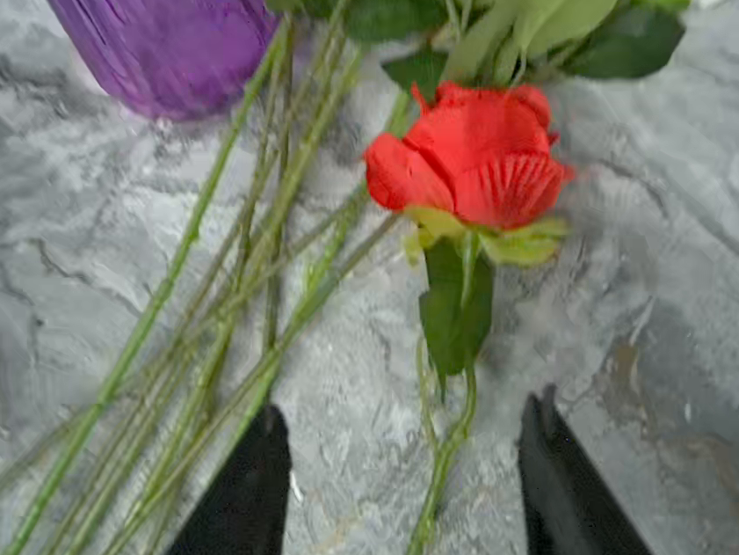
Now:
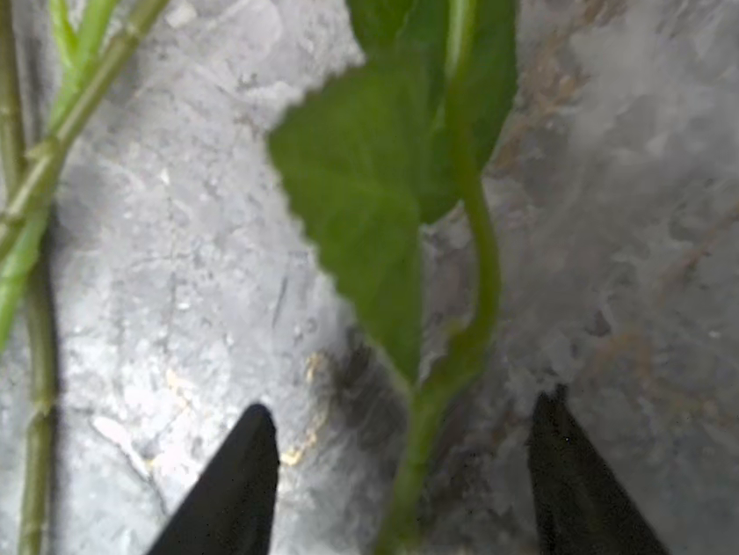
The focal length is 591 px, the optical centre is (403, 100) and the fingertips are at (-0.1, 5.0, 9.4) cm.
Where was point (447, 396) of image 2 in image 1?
[453, 459]
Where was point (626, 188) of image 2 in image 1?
[538, 376]
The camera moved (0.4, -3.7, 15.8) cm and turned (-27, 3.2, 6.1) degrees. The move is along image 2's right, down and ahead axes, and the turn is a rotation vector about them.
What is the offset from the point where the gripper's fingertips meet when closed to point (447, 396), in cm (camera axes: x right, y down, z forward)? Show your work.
Same point in image 1: (453, 459)
Lens distortion: small, but non-square pixels can throw off triangulation
Depth ≈ 11.0 cm
Right of the camera ≈ 0.8 cm
Down from the camera ≈ 5.2 cm
Offset = (right, down, depth) - fingertips = (0.8, 5.2, 11.0) - (-0.1, 5.0, 9.4) = (0.9, 0.2, 1.6) cm
Between the fingers? maybe
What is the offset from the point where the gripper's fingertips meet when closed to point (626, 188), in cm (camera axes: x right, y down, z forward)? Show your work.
Same point in image 1: (538, 376)
Lens distortion: small
Corrected for the turn = (538, 376) rotated by (27, -3.2, -6.1) degrees = (504, 67)
Shift in x = 504 - 626 = -122 px
Pixels from centre = 504 - 403 = 101 px
Depth = (focal length · move right - pixels from centre · move ahead) / shift = (591 · 0.4 - 101 · 15.8) / (-122) = (236.4 - 1595.8) / (-122) = -1359.4 / (-122) = 11.1 cm
Right of the camera = (x - centre x) · depth / focal length = (626 - 403) · 11.1 / 591 = 4.2 cm
Down from the camera = (y - centre y) · depth / focal length = (188 - 100) · 11.1 / 591 = 1.7 cm
Offset = (right, down, depth) - fingertips = (4.2, 1.7, 11.1) - (-0.1, 5.0, 9.4) = (4.3, -3.3, 1.7) cm
Between the fingers? no
